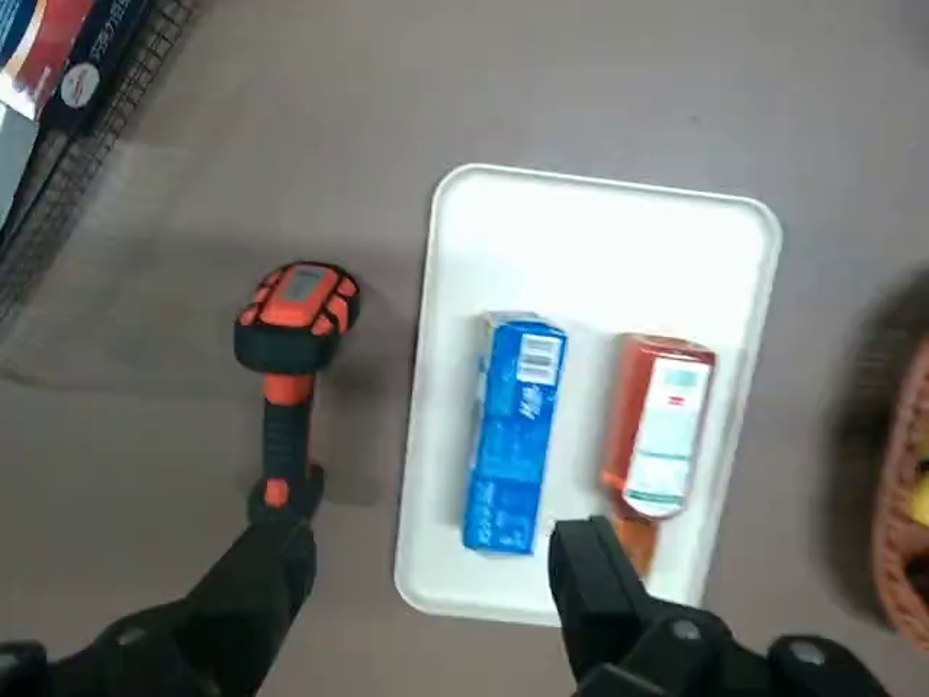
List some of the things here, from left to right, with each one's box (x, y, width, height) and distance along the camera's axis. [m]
1. black wire basket: [0, 0, 197, 338]; 0.406 m
2. orange black handheld scanner: [234, 261, 126, 259]; 0.362 m
3. white tray: [395, 166, 386, 458]; 0.436 m
4. blue box: [463, 314, 105, 241]; 0.394 m
5. orange bottle: [601, 334, 115, 240]; 0.395 m
6. brown wicker basket: [872, 340, 57, 311]; 0.468 m

